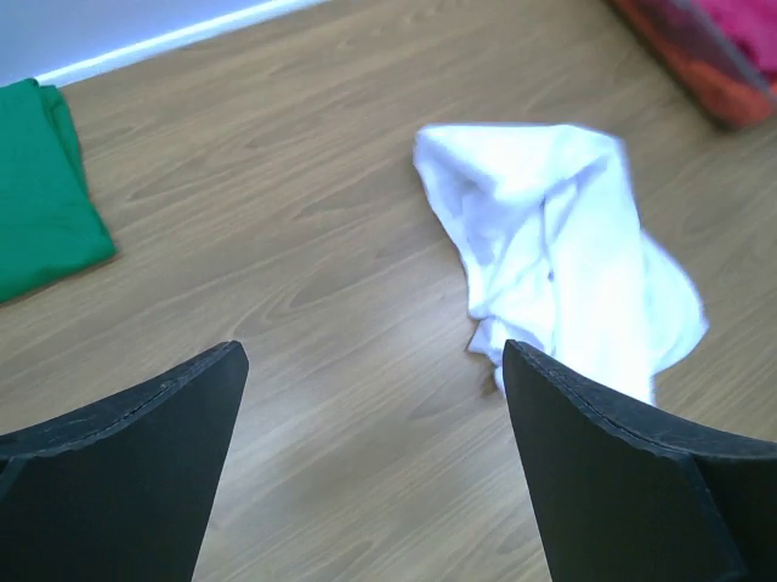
Is the gripper more to the left than the folded green t-shirt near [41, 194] is?
A. Yes
B. No
-> B
Would a 20 in advance of the TCP along its approach vector fall short of the folded green t-shirt?
A. No
B. Yes
-> A
